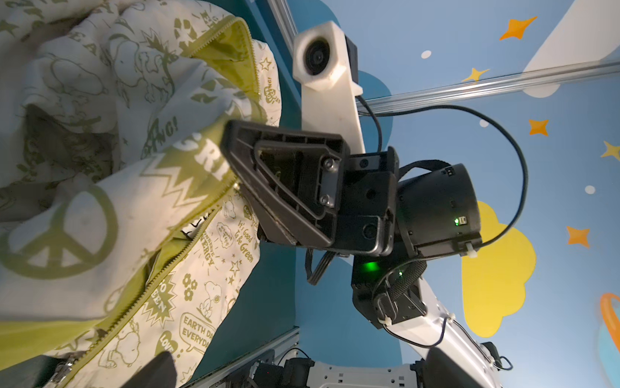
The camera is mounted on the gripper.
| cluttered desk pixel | not in the image |
| pixel of the zipper | (x=180, y=255) |
| direct distance the spot at (x=244, y=2)–the spot at (x=303, y=12) | 5 in |
| farther one between the spot at (x=223, y=385) and the spot at (x=340, y=204) | the spot at (x=223, y=385) |
